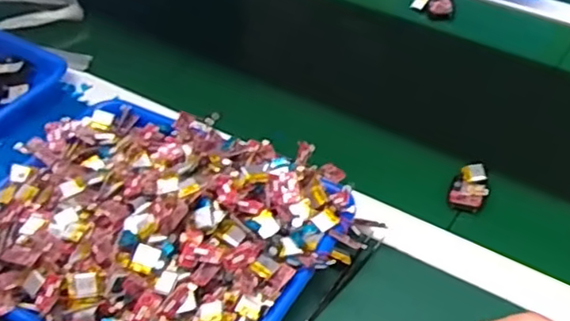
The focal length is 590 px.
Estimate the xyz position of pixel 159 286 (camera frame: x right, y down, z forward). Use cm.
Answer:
(-9.5, 9.9, 47.9)

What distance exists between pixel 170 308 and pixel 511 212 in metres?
0.328

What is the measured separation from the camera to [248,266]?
488 millimetres

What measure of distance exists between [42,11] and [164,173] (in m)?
0.416

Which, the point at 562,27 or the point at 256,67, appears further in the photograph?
the point at 256,67

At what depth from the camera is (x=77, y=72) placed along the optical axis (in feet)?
2.550

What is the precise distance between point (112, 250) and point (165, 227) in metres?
0.047

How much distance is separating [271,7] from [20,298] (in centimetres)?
73.6

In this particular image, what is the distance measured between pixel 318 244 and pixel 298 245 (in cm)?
1.8

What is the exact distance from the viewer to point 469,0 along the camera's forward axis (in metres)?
0.781

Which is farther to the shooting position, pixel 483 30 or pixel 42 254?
pixel 483 30

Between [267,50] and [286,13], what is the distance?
0.075m

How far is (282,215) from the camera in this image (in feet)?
1.740

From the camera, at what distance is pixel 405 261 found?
54.7 cm

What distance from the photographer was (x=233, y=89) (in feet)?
3.574

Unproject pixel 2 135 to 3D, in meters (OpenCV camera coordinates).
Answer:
(-0.301, -0.023, 0.721)

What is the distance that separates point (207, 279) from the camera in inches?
19.22

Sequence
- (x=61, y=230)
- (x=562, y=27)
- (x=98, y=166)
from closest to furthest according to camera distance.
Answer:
(x=61, y=230) → (x=98, y=166) → (x=562, y=27)

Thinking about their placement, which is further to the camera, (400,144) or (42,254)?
(400,144)

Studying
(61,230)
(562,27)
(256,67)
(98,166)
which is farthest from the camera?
(256,67)

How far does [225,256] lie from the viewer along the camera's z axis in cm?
48.3

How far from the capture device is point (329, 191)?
55.3cm

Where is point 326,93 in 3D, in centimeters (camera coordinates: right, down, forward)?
(8.5, -13.1, 119.3)
